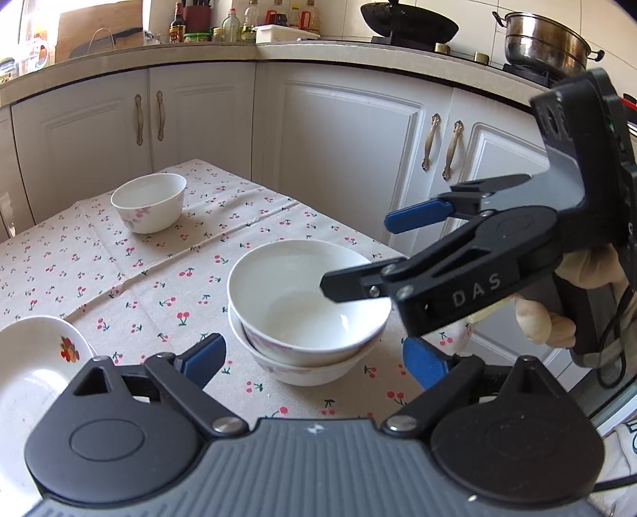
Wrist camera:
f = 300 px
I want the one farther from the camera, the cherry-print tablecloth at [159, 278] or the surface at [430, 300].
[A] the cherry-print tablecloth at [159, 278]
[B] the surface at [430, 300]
A
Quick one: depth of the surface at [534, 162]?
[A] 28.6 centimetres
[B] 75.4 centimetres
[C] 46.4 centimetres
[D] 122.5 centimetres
C
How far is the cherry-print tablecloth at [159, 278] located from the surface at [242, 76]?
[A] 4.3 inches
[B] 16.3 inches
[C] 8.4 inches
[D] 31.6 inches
D
